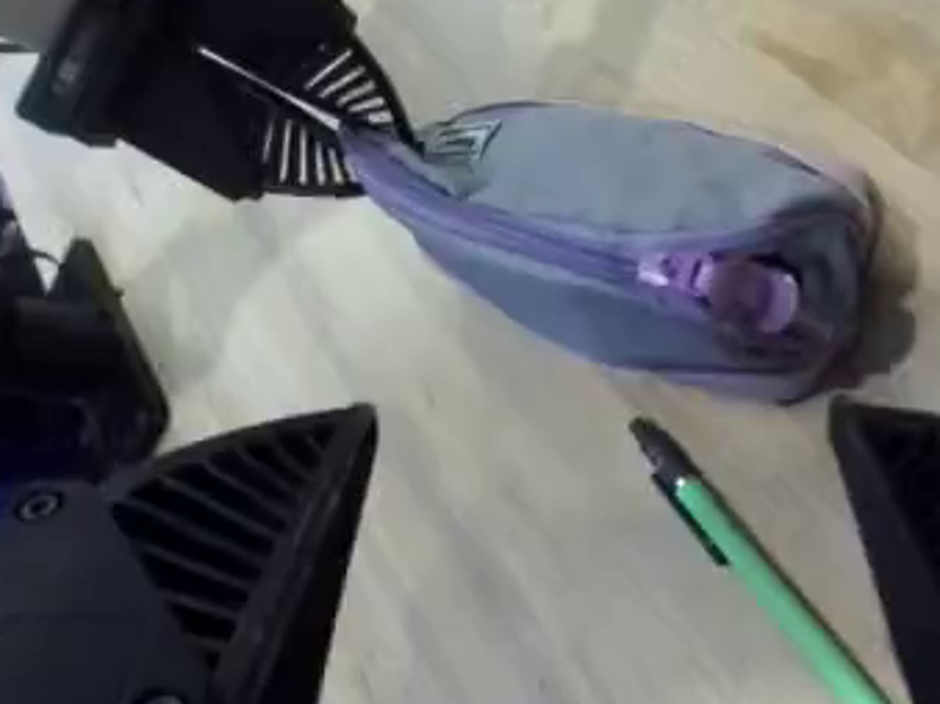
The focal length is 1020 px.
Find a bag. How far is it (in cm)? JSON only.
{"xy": [664, 242], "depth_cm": 28.6}
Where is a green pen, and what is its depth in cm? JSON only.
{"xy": [680, 480], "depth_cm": 36.9}
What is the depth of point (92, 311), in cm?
68.1
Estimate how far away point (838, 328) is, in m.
0.315
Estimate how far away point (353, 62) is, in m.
0.390
